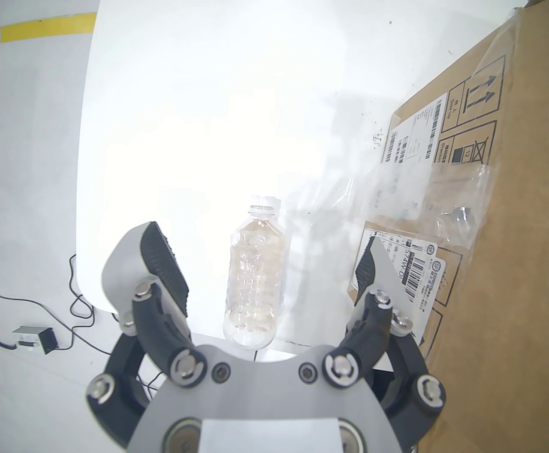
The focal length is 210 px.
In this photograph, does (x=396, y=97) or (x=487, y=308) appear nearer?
(x=487, y=308)

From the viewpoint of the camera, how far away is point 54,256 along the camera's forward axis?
39.63 inches

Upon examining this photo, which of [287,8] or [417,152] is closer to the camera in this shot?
[417,152]

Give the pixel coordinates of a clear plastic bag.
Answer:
[429, 192]

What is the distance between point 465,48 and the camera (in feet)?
0.721

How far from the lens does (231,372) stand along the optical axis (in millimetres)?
56

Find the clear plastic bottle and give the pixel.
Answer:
[256,275]

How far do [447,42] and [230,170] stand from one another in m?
0.314

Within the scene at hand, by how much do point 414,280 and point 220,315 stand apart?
25.3cm

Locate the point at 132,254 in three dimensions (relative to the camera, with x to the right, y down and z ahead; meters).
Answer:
(-0.060, 0.011, 0.089)

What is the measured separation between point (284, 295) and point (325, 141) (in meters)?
0.214

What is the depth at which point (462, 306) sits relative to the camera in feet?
0.356

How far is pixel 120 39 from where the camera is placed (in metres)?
0.246

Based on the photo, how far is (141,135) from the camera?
0.267 metres

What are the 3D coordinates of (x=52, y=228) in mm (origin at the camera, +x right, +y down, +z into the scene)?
(-1106, -4, 991)

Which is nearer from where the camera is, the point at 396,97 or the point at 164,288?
the point at 164,288

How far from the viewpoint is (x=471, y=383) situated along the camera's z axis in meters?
0.095

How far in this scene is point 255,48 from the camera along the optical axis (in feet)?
0.785

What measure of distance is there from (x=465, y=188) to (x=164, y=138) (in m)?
0.312
